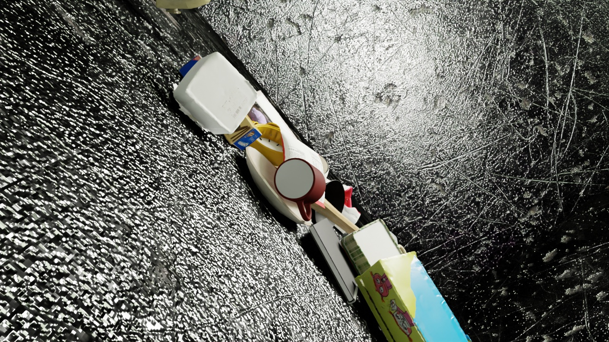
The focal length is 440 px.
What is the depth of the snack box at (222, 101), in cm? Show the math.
Edge pixels: (189, 69), (257, 137)
Real size ~ 19.4 cm
Size in the image = sqrt((257 - 189)**2 + (137 - 69)**2) = 96 px
Distance = focal length * real size / size in the image = 440 * 19.4 / 96 = 88.9 cm
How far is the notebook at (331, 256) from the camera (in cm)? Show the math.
Edge pixels: (318, 222), (356, 299)
Real size ~ 16.8 cm
Size in the image = sqrt((356 - 318)**2 + (299 - 222)**2) = 86 px
Distance = focal length * real size / size in the image = 440 * 16.8 / 86 = 86.0 cm
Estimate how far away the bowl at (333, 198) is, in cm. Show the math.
Edge pixels: (333, 180), (315, 223)
Real size ~ 11.5 cm
Size in the image = sqrt((333 - 315)**2 + (223 - 180)**2) = 47 px
Distance = focal length * real size / size in the image = 440 * 11.5 / 47 = 107.7 cm
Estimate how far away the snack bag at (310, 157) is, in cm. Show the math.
Edge pixels: (279, 126), (324, 208)
Real size ~ 19.3 cm
Size in the image = sqrt((324 - 279)**2 + (208 - 126)**2) = 94 px
Distance = focal length * real size / size in the image = 440 * 19.3 / 94 = 90.3 cm
